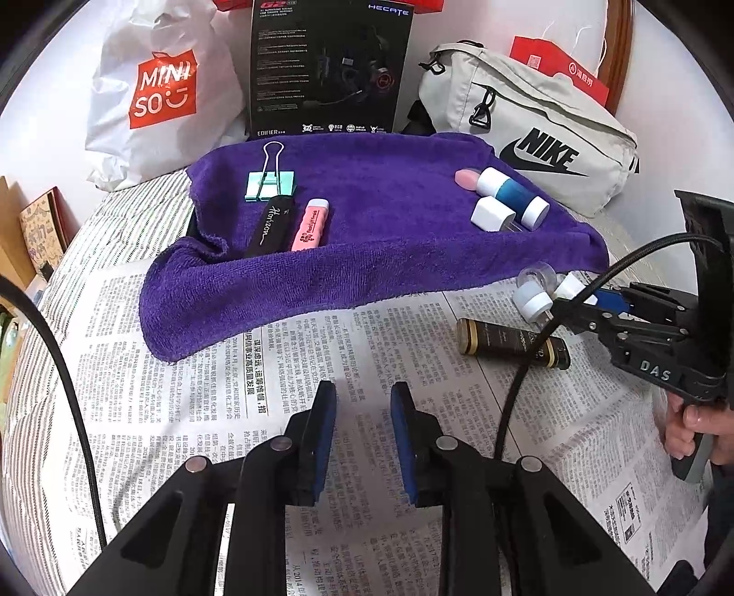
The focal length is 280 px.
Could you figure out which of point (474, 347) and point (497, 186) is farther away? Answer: Point (497, 186).
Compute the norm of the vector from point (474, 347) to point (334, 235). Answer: ~11.9 centimeters.
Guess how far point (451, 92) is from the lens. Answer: ~28.1 centimeters.
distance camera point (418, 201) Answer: ~23.6 centimeters.
